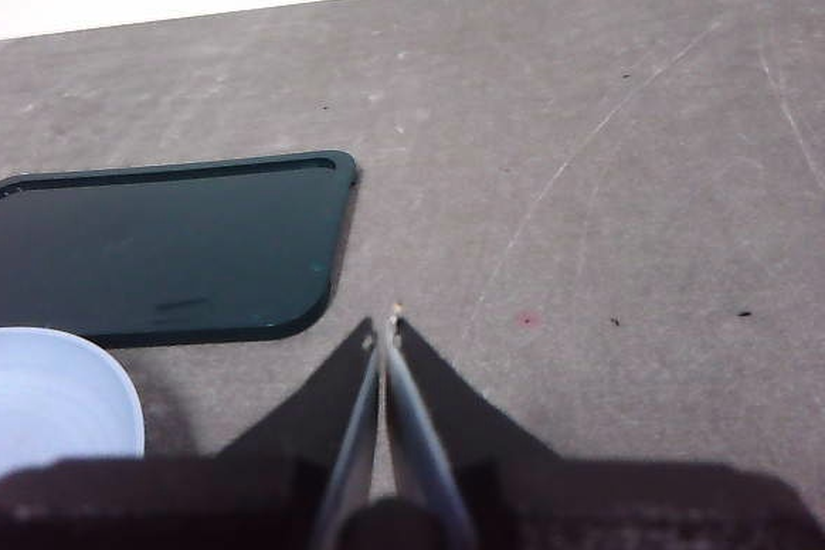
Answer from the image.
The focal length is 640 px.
planar gripper move to the blue plate @ (17, 390):
left 0.167 m, then down 0.110 m
end effector approach offset of the dark tray @ (146, 244):
0.233 m
tool tip to the blue plate @ (17, 390) along axis:
0.140 m
the dark tray @ (146, 244) left or right of hand:
left
